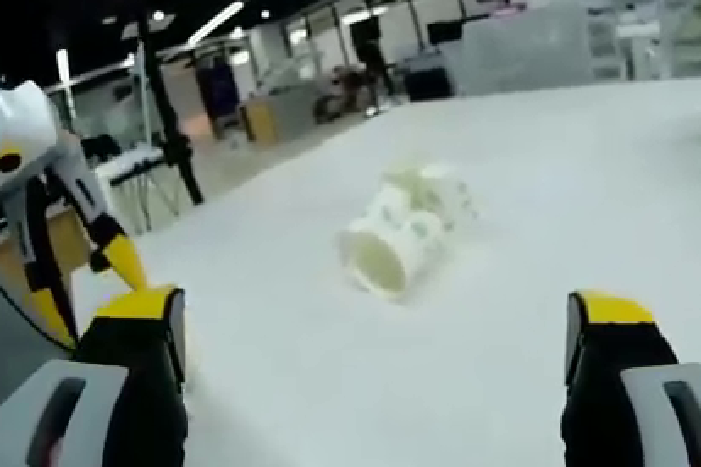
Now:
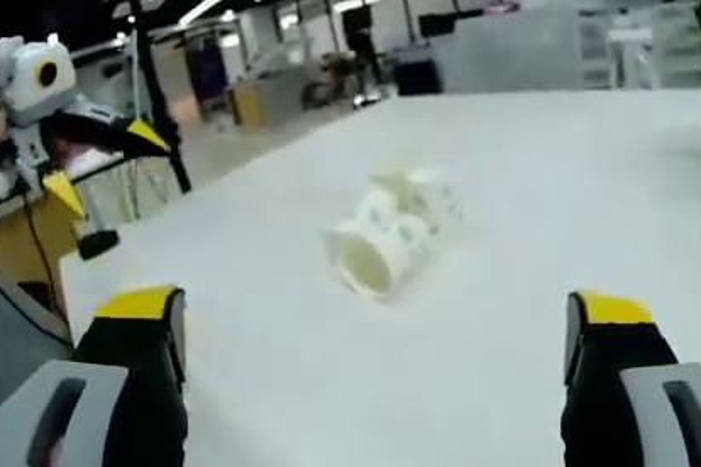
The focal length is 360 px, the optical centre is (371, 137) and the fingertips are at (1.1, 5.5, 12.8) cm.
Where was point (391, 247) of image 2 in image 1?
[405, 245]
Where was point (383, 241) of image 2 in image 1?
[396, 238]
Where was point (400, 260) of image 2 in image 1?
[414, 258]
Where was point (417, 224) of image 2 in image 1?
[431, 219]
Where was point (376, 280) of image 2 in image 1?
[390, 279]
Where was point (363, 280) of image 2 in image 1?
[376, 280]
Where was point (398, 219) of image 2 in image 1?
[412, 215]
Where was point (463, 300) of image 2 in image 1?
[480, 296]
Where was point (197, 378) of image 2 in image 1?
[205, 382]
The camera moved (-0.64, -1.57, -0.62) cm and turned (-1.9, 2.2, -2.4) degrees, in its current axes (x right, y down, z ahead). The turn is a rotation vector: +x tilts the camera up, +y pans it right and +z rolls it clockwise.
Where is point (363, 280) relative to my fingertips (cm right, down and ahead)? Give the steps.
Match in image 1: (376, 280)
Lens distortion: small
Corrected for the turn = (376, 280) rotated by (1.9, -2.2, 2.4) degrees = (357, 266)
Parallax in y = 266 - 280 = -14 px
Pixels from centre = 266 - 137 = 129 px
Depth = (focal length × move down - pixels from centre × move ahead) / parallax = (360 × (-1.57) - 129 × (-0.62)) / (-14) = (-565.2 - (-79.98)) / (-14) = -485.22 / (-14) = 34.7 cm
Right of the camera ≈ -0.8 cm
Down from the camera ≈ 14.5 cm
Offset = (right, down, depth) - fingertips = (-0.8, 14.5, 34.7) - (1.1, 5.5, 12.8) = (-1.9, 9.0, 21.9) cm
Would the fingertips close on that exact spot? no
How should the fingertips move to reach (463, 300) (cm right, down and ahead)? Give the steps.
Match in image 1: (480, 296)
Lens distortion: large, but it mostly cancels out here
Corrected for the turn = (480, 296) rotated by (1.9, -2.2, 2.4) degrees = (457, 284)
Parallax in y = 284 - 300 = -16 px
Pixels from centre = 284 - 137 = 147 px
Depth = (focal length × move down - pixels from centre × move ahead) / parallax = (360 × (-1.57) - 147 × (-0.62)) / (-16) = (-565.2 - (-91.14)) / (-16) = -474.06 / (-16) = 29.6 cm
Right of the camera ≈ 8.4 cm
Down from the camera ≈ 14.8 cm
Offset = (right, down, depth) - fingertips = (8.4, 14.8, 29.6) - (1.1, 5.5, 12.8) = (7.3, 9.3, 16.8) cm
Would the fingertips close on that exact spot? no
